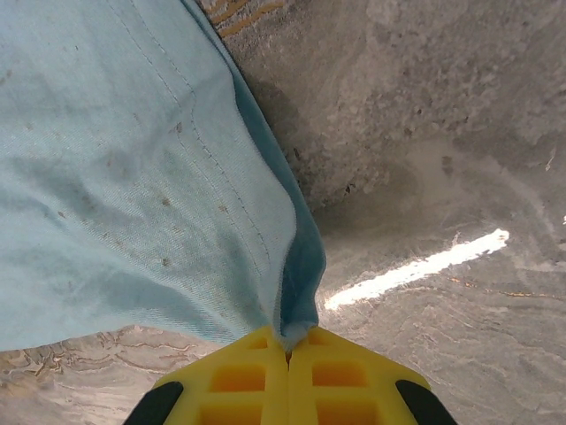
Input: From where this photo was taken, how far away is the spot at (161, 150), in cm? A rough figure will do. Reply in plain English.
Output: In this image, the depth of the spot at (161, 150) is roughly 11 centimeters.
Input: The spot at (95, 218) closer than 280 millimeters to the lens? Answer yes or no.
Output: Yes
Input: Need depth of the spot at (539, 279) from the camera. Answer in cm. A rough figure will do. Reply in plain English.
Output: From where the picture was taken, the spot at (539, 279) is about 9 centimeters away.
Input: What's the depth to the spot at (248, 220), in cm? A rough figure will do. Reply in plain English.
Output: The camera is separated from the spot at (248, 220) by 11 centimeters.
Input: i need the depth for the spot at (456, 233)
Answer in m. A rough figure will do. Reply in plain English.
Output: The spot at (456, 233) has a depth from the camera of 0.09 meters.
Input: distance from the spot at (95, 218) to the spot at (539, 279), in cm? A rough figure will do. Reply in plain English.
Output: From the spot at (95, 218) to the spot at (539, 279) it is 15 centimeters.
